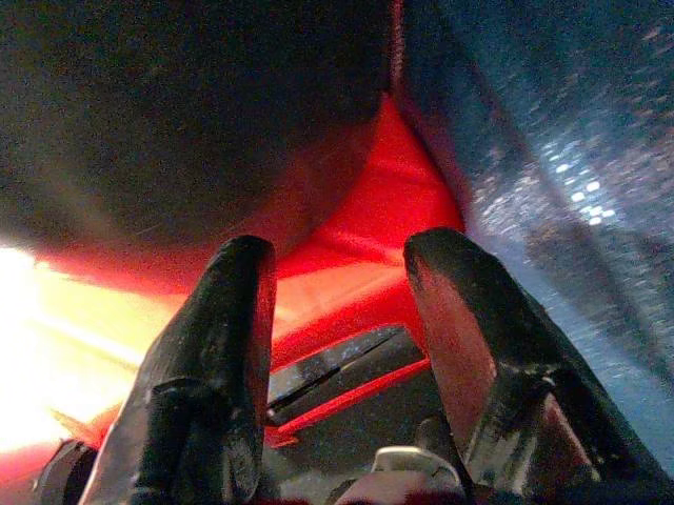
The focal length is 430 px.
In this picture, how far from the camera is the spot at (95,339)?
Approx. 0.272 m.
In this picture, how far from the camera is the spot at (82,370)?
Approx. 0.267 m.
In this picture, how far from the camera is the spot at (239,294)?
Approx. 0.072 m.
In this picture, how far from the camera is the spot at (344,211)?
Approx. 0.272 m.
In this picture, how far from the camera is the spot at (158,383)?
Approx. 0.061 m.
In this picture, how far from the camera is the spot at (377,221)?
Approx. 0.269 m.
